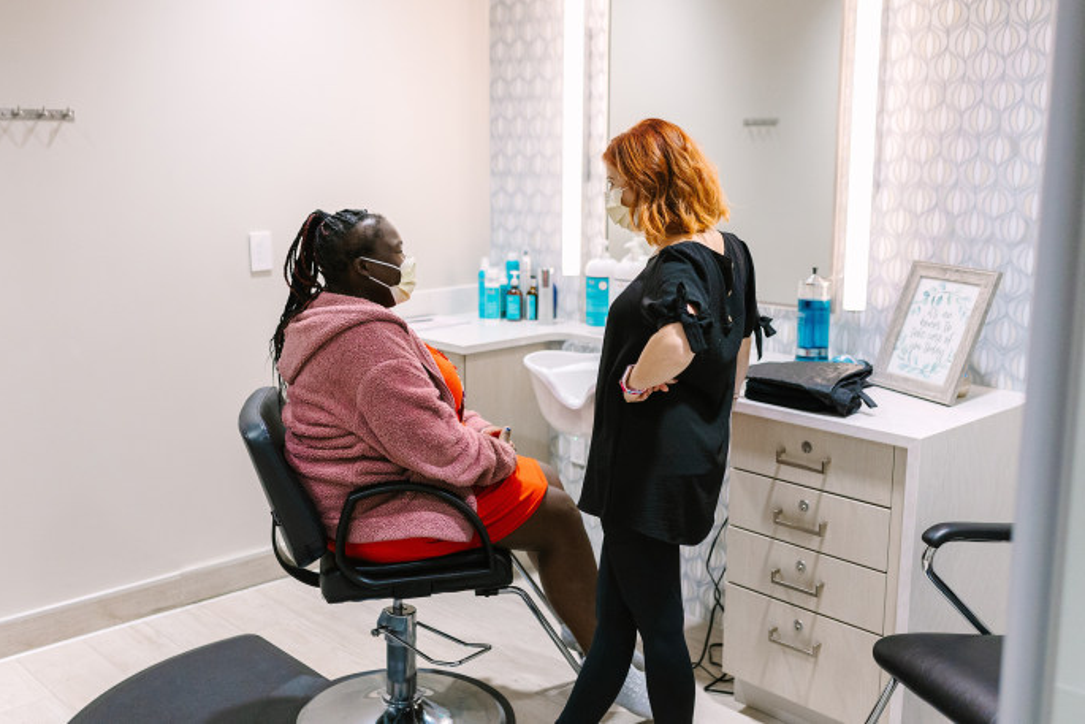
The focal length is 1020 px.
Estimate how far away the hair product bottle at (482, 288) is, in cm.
323.2
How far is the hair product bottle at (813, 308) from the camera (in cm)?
237.9
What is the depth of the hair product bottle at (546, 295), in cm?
312.5
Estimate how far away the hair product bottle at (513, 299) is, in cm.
316.8
